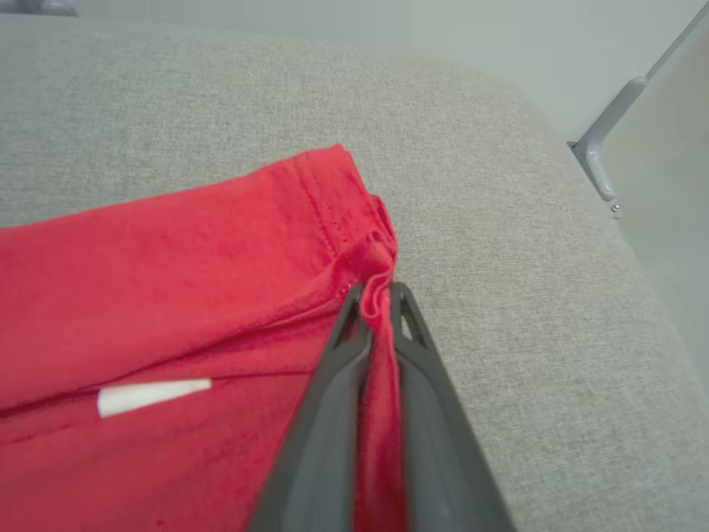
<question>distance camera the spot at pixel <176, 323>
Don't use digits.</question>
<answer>thirteen centimetres</answer>
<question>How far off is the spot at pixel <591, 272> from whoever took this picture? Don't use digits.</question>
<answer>twenty-one centimetres</answer>
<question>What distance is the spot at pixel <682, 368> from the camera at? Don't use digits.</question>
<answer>nineteen centimetres</answer>
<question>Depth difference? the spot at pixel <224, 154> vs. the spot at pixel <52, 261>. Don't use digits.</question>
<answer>five centimetres</answer>
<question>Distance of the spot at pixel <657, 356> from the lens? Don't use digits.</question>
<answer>nineteen centimetres</answer>
